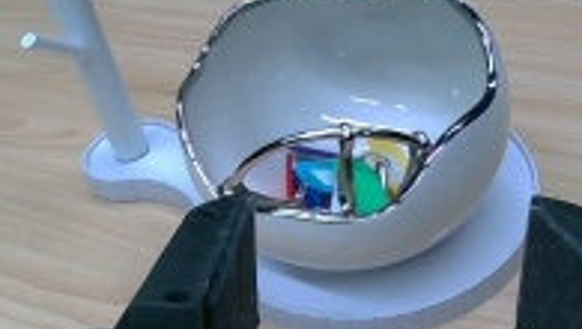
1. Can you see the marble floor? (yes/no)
No
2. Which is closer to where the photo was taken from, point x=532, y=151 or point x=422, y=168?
Point x=422, y=168
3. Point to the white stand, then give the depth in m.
x=452, y=285, 0.27m
